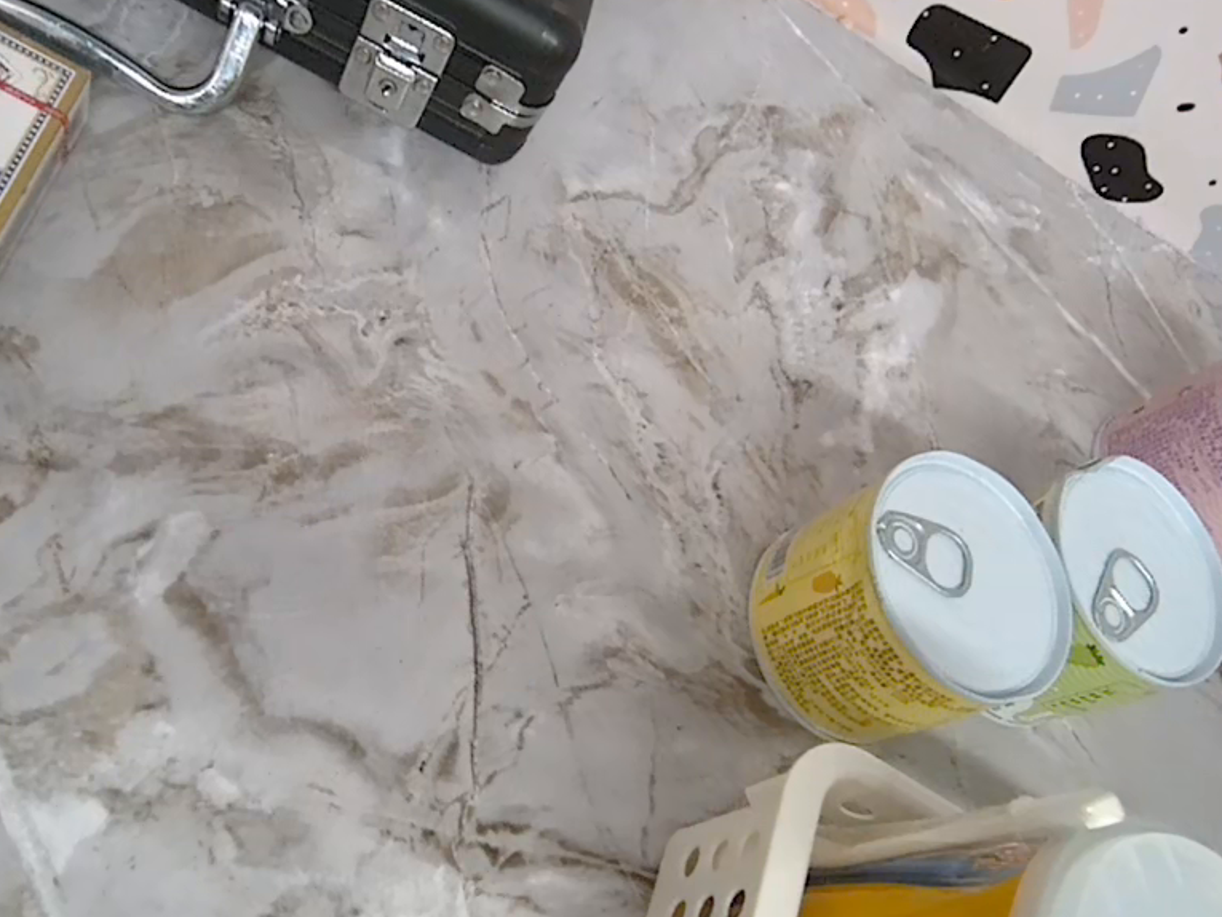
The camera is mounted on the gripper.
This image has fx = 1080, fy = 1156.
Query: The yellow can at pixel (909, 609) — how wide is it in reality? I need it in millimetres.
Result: ~95 mm
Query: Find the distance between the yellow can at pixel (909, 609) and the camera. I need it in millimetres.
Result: ~311 mm
